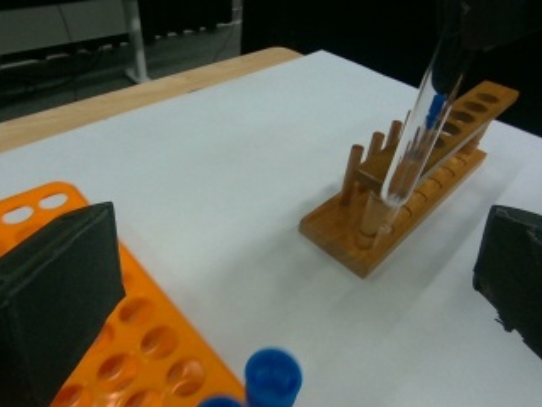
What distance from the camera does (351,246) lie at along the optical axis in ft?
0.94

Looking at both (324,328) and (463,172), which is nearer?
(324,328)

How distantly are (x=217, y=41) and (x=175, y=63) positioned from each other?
1.484ft

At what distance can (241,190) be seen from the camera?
0.35 m

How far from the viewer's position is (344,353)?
0.777 feet

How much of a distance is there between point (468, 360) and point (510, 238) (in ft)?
0.68

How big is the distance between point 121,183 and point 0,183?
104 millimetres

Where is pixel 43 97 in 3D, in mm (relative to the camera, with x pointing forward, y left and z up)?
(1660, 1049, 488)

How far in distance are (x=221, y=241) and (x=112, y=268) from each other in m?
0.22

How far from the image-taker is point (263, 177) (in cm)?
36.4

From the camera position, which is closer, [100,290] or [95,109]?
[100,290]

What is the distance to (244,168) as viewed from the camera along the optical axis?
37.2 centimetres

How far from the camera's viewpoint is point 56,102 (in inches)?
64.60

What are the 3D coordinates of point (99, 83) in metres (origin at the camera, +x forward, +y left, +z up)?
(1.806, 0.857, 0.595)

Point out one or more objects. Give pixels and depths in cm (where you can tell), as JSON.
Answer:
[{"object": "held tube", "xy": [420, 128]}, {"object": "wooden rack", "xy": [424, 199], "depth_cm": 34.0}]

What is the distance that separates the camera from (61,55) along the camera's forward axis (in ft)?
6.38

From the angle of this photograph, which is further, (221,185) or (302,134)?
(302,134)

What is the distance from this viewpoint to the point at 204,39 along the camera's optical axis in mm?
2380
